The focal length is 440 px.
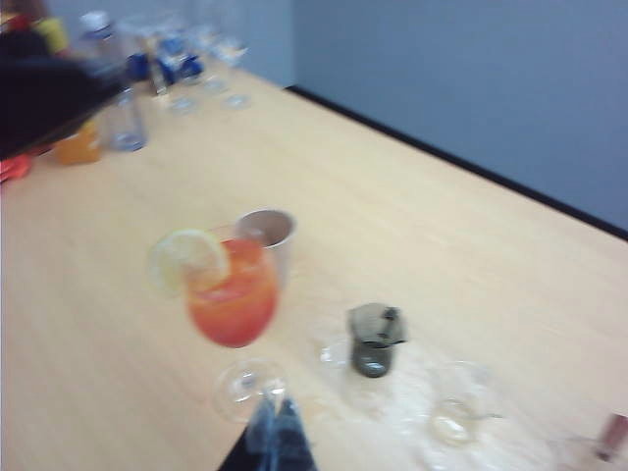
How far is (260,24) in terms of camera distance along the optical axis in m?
2.483

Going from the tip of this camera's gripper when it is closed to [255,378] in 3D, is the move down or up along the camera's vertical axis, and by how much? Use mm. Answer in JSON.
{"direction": "down", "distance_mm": 119}

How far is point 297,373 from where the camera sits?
1.619 feet

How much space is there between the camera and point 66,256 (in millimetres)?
637

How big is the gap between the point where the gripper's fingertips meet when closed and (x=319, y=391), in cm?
40.4

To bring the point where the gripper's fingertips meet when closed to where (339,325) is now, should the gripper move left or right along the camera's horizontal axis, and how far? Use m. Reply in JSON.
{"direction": "right", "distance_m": 0.033}

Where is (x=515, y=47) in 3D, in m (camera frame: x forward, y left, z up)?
(1.743, -0.762, 0.725)

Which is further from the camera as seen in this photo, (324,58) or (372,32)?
(324,58)

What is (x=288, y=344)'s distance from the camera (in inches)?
20.54

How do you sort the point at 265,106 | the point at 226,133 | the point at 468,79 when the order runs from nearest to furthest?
the point at 226,133
the point at 265,106
the point at 468,79

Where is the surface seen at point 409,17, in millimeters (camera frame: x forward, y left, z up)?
(2026, -407, 980)

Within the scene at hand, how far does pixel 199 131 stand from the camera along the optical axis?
2.997ft

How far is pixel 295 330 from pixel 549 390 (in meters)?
0.285

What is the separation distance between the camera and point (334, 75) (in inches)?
101.53

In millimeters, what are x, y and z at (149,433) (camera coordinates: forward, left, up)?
(444, 168, -197)

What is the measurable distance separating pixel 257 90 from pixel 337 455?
33.89 inches

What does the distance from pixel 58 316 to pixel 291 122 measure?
0.582m

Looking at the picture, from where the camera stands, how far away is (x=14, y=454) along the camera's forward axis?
16.81 inches

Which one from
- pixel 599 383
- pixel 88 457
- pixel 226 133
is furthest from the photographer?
pixel 226 133

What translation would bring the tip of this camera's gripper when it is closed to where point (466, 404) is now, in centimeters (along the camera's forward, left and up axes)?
(37.0, -16.1, -14.0)

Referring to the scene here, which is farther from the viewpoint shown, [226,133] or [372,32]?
[372,32]

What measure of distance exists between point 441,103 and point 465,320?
1782 mm

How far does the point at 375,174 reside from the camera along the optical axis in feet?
2.605

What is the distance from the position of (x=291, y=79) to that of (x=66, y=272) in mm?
2461

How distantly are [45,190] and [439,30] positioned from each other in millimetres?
1745

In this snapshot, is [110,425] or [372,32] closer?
[110,425]

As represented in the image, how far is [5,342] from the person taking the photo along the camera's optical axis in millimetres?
525
